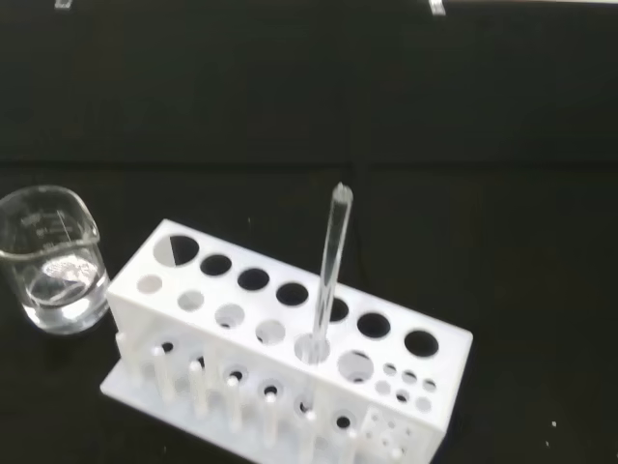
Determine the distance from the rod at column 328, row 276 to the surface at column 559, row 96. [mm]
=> 547 mm.
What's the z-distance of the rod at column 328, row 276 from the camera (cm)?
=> 27.2 cm.
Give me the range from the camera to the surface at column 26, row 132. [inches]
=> 24.0 in.
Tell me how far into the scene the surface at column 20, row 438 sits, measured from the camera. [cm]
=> 40.3 cm.
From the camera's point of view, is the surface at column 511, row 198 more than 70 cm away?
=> No.
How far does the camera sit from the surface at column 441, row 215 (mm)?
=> 563 mm.
